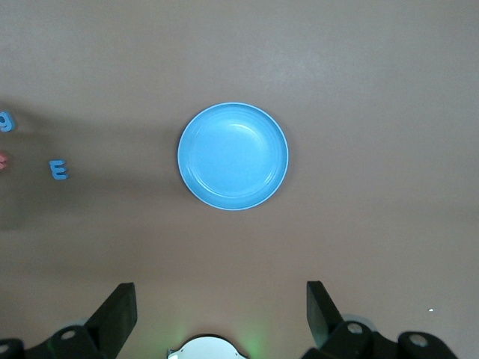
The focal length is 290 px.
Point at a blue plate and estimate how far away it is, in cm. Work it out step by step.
Pixel: (233, 146)
Edge pixels: (178, 156), (287, 156)
Size in pixels = 287 - 178 = 109 px
Actual size ≈ 19.5 cm
Depth = focal length * actual size / size in pixels = 290 * 19.5 / 109 = 51.9 cm
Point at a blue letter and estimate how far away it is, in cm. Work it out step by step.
Pixel: (57, 167)
Edge pixels: (56, 160), (60, 179)
Size in pixels = sqrt((60 - 56)^2 + (179 - 160)^2) = 19 px
Actual size ≈ 3.6 cm
Depth = focal length * actual size / size in pixels = 290 * 3.6 / 19 = 54.9 cm
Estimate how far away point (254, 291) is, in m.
0.624
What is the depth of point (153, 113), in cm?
51.4
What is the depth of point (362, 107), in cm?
51.8
